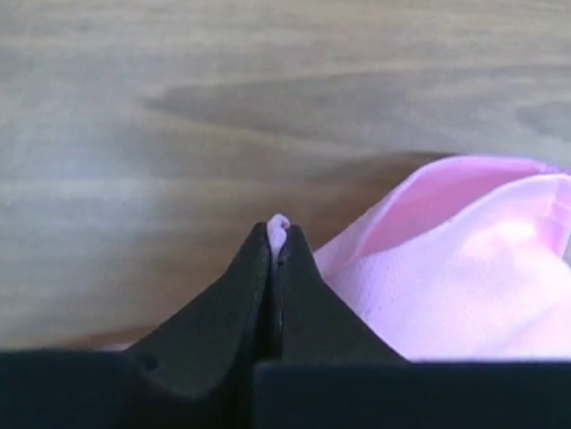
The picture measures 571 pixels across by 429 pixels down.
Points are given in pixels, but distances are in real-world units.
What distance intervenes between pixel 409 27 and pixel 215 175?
0.079 metres

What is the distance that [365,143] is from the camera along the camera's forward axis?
20.9cm

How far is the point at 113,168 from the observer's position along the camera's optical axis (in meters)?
0.199

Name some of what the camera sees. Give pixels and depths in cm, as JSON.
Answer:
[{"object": "shirt", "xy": [486, 252], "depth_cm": 20.8}]

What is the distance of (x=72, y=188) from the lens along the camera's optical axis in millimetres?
198

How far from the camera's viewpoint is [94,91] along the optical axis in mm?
197

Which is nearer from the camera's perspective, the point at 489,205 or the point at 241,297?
the point at 241,297

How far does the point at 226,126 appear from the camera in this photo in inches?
7.98

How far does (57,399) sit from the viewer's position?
0.111ft

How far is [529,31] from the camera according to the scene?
213mm

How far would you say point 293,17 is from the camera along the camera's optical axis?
0.203m

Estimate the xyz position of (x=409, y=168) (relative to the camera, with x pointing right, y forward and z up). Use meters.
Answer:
(0.040, 0.211, 0.015)

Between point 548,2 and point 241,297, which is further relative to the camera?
point 548,2

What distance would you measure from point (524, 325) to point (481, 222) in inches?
1.49

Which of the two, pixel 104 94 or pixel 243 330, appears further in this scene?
pixel 104 94

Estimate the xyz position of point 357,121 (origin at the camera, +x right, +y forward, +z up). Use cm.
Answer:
(2.3, 20.8, 3.0)

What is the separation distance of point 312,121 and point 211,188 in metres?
0.038
